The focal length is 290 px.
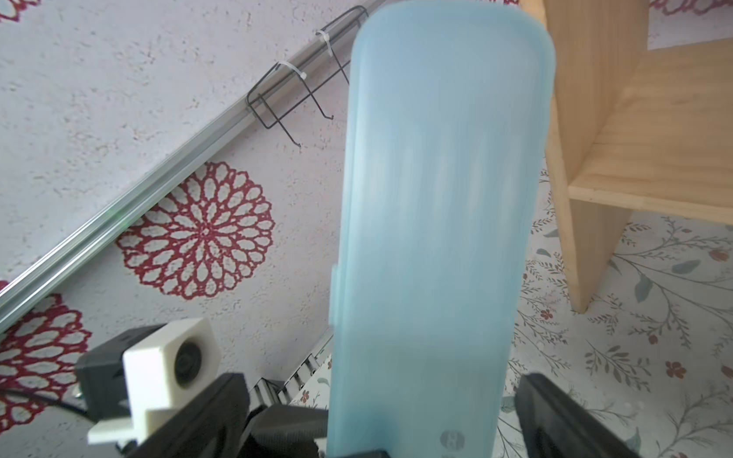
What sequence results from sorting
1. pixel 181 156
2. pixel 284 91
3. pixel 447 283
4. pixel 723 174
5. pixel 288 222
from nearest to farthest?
1. pixel 447 283
2. pixel 723 174
3. pixel 181 156
4. pixel 284 91
5. pixel 288 222

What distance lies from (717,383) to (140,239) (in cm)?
68.9

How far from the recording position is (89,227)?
0.379m

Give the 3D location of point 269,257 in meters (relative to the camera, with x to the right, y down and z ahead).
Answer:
(-0.174, 0.047, 0.540)

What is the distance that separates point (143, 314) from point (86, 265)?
9.7 centimetres

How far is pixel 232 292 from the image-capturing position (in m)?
0.520

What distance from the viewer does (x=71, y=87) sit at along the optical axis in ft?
1.153

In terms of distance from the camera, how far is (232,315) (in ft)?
1.743

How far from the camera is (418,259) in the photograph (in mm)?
120

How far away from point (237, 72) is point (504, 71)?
43.8 centimetres

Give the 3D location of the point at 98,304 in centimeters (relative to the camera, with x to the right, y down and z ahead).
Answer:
(-36.4, 9.6, 42.2)

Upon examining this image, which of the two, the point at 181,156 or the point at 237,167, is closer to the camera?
the point at 181,156

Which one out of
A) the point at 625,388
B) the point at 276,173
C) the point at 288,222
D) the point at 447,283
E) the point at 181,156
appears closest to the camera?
the point at 447,283

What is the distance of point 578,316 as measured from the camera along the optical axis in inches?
14.56

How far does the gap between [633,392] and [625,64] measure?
1.027 ft

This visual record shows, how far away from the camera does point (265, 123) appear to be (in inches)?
18.09

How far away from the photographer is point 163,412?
0.139 m

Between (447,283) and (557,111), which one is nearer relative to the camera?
(447,283)

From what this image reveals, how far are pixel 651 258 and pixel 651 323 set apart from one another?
88mm

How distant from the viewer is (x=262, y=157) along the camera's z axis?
48.6 centimetres

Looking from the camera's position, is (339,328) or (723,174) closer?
(339,328)

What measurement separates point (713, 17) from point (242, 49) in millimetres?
633

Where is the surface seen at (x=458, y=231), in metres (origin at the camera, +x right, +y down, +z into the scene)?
(0.037, 0.001, 0.116)
